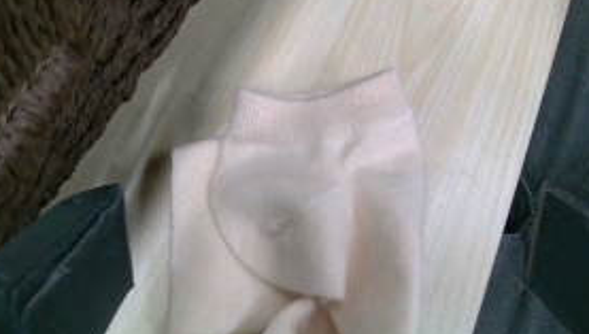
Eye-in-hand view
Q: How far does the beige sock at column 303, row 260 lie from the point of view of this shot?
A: I'd say 0.150 m.
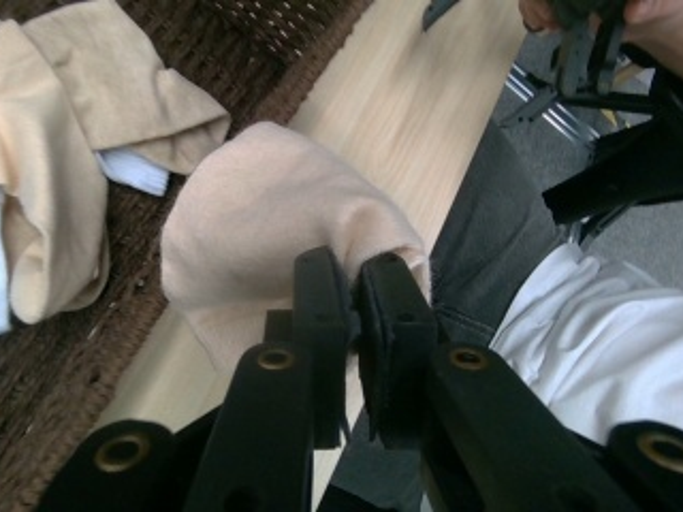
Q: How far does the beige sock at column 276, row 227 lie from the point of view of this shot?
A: I'd say 0.136 m.
